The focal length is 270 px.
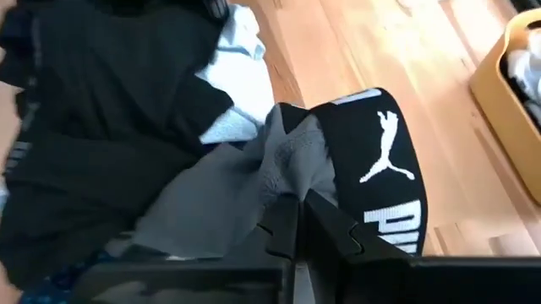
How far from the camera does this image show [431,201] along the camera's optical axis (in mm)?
283

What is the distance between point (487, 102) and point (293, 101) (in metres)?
0.215

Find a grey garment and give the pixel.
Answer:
(219, 198)

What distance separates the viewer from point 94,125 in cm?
20.4

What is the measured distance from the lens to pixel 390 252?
0.192 feet

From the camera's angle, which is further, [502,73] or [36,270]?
[502,73]

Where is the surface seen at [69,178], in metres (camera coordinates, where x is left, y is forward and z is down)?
(0.146, 0.192, 0.019)

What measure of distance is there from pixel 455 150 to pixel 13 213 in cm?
39.7

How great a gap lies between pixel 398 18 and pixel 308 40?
0.423ft

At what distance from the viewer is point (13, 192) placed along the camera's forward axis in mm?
187

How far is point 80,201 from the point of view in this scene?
0.194 m

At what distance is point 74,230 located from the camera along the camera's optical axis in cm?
19.4

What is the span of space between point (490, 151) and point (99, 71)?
39.3 cm

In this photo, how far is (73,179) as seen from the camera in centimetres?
19.2

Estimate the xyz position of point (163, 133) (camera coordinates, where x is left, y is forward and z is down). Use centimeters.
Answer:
(9.0, 21.9, -1.5)

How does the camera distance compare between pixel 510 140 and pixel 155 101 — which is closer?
pixel 155 101

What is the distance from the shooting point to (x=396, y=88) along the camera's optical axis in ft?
1.083

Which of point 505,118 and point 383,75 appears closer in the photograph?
point 505,118
